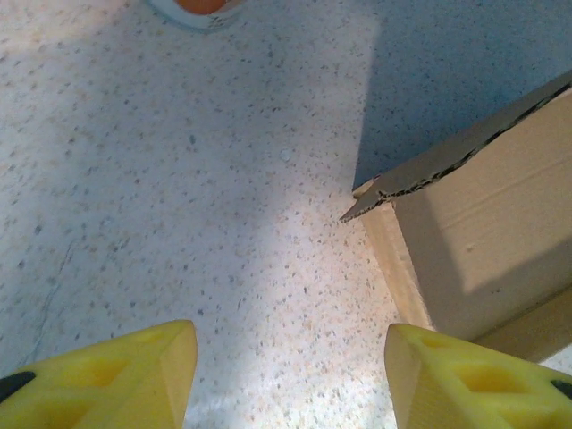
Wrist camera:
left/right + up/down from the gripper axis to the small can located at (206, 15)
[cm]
5.2 cm left; 8.5 cm up
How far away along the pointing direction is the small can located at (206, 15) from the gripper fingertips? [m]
0.166 m
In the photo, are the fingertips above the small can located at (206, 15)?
no
